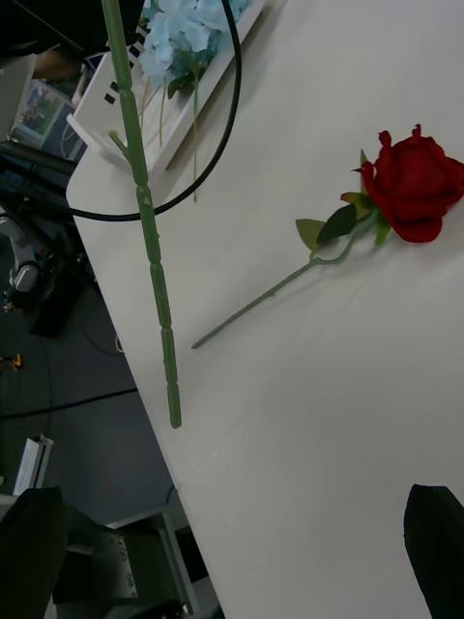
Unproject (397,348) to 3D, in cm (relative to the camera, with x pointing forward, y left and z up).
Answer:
(31.3, -14.1, -3.1)

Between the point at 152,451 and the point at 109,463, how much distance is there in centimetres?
33.4

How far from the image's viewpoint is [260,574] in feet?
1.12

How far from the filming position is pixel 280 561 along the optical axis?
0.33m

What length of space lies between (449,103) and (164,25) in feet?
1.29

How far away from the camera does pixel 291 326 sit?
392 millimetres

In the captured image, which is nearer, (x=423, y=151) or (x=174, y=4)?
(x=423, y=151)

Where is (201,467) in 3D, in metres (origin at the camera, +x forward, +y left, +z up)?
(0.424, 0.029, -0.176)

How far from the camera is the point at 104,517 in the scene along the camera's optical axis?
1770 mm

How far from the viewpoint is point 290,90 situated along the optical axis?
492 mm

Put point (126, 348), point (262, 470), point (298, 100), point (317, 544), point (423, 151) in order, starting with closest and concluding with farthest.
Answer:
point (423, 151) → point (317, 544) → point (262, 470) → point (298, 100) → point (126, 348)

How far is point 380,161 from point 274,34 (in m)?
0.39

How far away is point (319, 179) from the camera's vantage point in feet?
1.37

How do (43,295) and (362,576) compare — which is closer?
(362,576)

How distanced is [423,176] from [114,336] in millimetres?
2021

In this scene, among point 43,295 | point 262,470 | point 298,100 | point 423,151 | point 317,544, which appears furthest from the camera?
point 43,295

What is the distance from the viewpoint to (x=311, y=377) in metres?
0.36

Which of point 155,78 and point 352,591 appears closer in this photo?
point 352,591

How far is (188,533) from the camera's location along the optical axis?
0.66 meters

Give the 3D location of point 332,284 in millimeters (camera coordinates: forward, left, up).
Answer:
(372, -103, 25)

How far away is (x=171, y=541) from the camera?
633 mm

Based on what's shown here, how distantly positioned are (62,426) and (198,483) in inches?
84.01

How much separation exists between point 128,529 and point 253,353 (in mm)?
425
